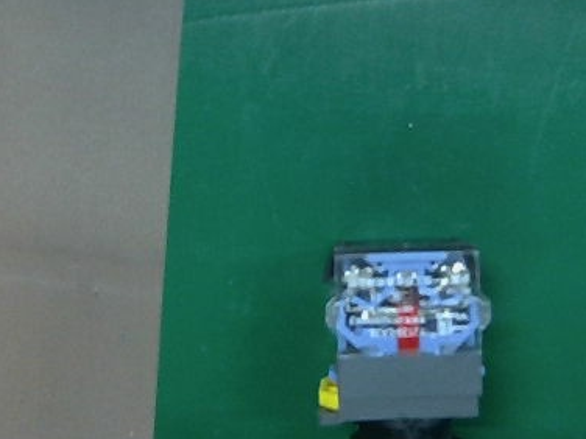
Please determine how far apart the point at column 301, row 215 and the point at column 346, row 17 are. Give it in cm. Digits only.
4.8
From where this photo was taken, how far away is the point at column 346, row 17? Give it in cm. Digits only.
17.0
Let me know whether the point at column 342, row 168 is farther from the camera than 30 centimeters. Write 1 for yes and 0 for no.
0
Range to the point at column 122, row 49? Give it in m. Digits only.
0.253
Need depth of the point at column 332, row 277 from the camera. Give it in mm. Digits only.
172
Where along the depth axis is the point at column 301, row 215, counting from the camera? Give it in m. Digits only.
0.175
